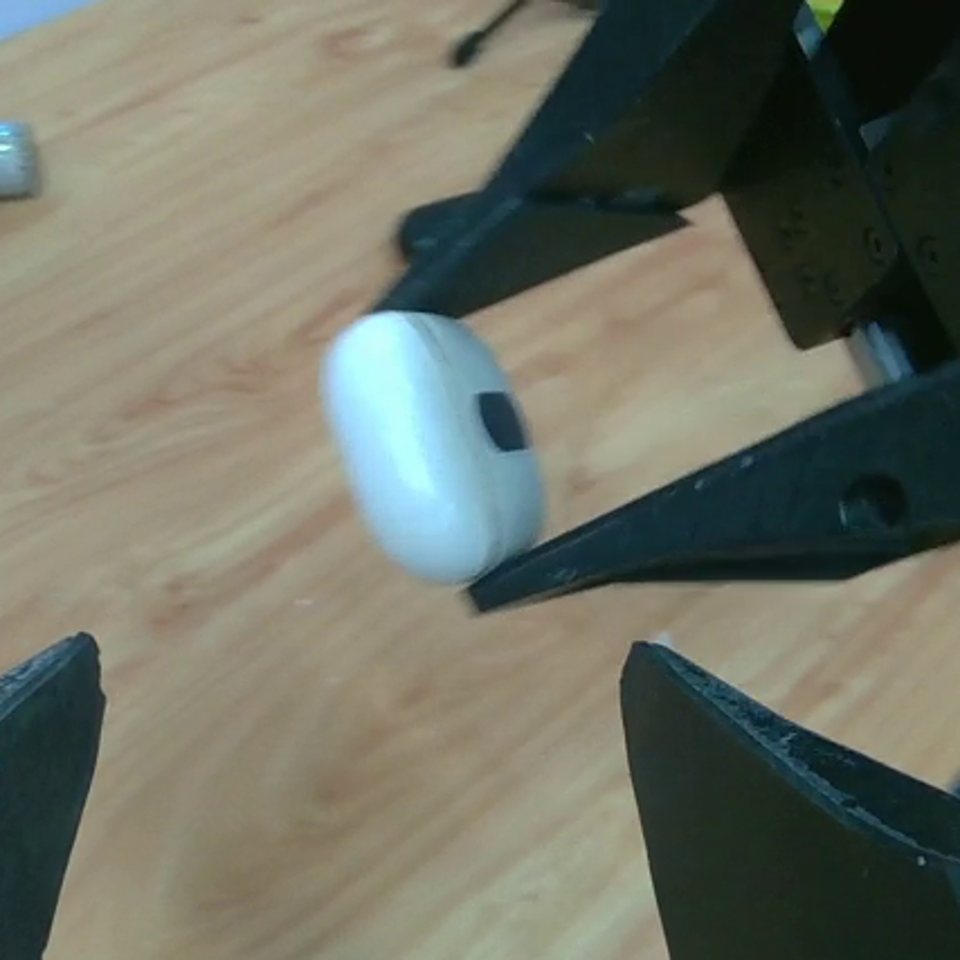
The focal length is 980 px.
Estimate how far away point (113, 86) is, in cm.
62.1
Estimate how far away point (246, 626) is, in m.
0.427
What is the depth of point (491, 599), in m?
0.186
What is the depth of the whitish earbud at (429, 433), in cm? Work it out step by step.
Physical size ~ 5.1 cm
Edge pixels: (389, 313), (478, 577)
Size in pixels = sqrt((478 - 389)**2 + (577 - 313)**2) = 279 px
Distance from the camera = focal length * physical size / size in pixels = 980 * 5.1 / 279 = 17.9 cm
